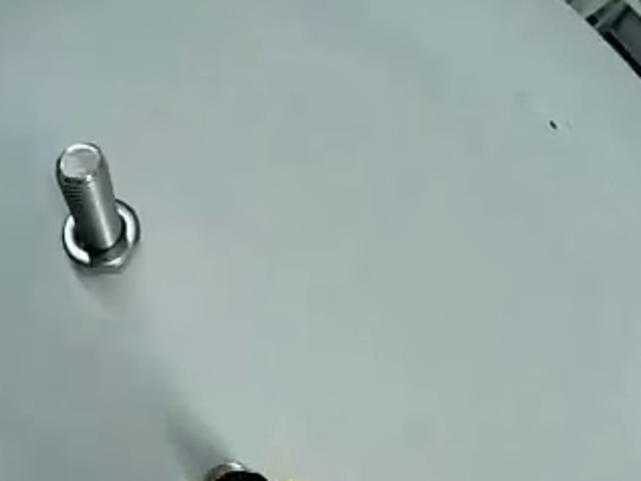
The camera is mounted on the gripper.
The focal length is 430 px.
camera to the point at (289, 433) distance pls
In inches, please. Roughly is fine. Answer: Approximately 7 inches.
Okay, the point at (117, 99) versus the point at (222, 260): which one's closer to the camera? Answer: Looks like the point at (222, 260).
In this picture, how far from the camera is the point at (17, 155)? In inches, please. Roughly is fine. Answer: Roughly 8 inches from the viewpoint.
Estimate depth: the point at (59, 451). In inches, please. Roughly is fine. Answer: The point at (59, 451) sits about 5 inches away.
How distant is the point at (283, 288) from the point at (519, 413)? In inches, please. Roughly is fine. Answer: Around 6 inches, point to point.
